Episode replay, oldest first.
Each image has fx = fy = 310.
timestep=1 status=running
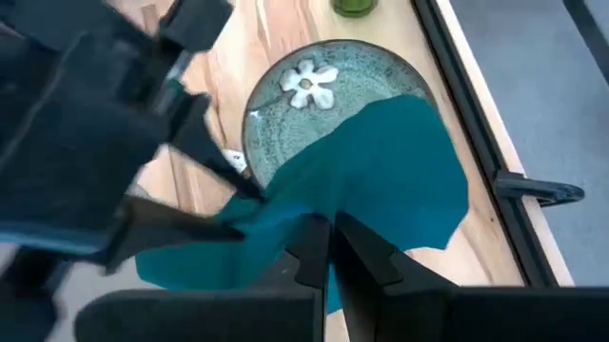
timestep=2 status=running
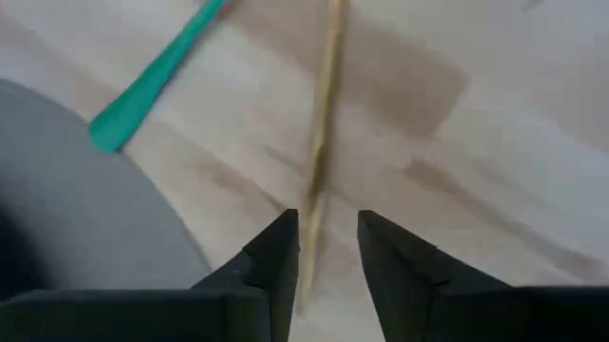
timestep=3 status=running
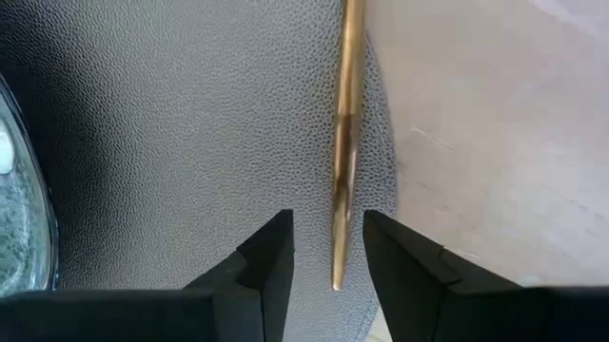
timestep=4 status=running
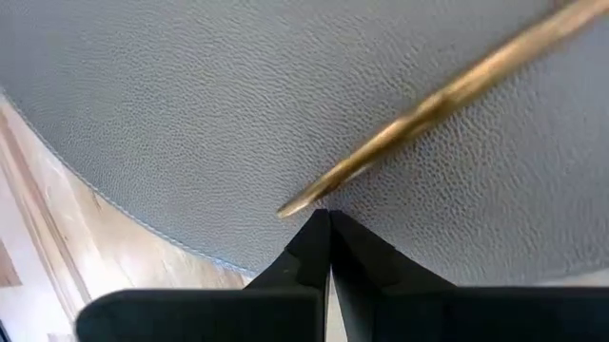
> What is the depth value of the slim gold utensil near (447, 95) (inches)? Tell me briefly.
It's about 3.5 inches away.
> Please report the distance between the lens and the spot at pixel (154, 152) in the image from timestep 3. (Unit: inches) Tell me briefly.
Around 5.3 inches.
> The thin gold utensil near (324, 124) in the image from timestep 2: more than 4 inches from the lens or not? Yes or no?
yes
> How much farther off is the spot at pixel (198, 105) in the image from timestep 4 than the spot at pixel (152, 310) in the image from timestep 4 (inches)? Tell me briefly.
Looks like 3.2 inches.
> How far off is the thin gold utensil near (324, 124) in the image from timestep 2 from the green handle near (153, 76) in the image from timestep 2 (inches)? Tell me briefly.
3.5 inches
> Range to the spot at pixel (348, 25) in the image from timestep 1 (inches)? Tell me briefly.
The spot at pixel (348, 25) in the image from timestep 1 sits about 15.1 inches away.
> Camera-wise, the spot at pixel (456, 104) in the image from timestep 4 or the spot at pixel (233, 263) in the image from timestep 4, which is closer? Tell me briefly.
The spot at pixel (456, 104) in the image from timestep 4, I think.
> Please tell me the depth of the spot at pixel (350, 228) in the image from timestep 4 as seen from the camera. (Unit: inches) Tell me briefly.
It's roughly 3.4 inches from the lens.
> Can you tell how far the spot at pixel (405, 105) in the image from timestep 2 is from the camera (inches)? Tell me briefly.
5.1 inches from the camera.
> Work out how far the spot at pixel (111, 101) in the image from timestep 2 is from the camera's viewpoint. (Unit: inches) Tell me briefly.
Roughly 6.4 inches from the viewpoint.
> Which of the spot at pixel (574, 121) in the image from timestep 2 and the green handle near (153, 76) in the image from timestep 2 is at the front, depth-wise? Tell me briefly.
I'd say the spot at pixel (574, 121) in the image from timestep 2.
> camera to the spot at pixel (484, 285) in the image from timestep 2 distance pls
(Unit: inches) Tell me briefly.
The camera is 2.3 inches from the spot at pixel (484, 285) in the image from timestep 2.
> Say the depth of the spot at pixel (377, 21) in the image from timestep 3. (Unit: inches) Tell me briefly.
Depth: 4.1 inches.
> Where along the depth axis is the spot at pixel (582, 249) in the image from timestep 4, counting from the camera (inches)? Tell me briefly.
I'd say 3.5 inches.
